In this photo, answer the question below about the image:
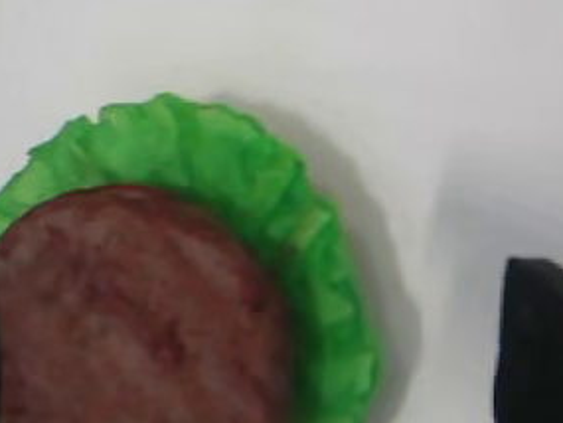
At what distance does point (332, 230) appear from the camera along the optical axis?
23.4 cm

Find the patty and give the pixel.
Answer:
(139, 362)

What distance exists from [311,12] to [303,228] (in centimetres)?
6.0

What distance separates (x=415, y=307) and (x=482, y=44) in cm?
7.0

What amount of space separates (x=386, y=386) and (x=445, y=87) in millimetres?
80

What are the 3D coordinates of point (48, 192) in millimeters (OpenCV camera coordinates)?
(-63, -5, 260)

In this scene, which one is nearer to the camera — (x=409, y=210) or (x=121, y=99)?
(x=409, y=210)

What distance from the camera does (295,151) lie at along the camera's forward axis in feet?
0.776

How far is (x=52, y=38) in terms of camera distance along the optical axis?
279 millimetres

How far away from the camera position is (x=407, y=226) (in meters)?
0.253

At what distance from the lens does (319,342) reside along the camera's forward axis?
0.781ft

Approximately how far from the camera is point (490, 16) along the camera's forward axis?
240 millimetres

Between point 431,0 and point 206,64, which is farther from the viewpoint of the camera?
point 206,64

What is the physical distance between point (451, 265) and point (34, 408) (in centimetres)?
10.8

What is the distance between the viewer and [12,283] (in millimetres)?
226

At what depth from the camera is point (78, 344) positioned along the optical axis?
0.725 ft

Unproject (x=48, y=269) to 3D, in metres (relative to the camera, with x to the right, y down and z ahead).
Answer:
(-0.054, 0.013, 0.224)
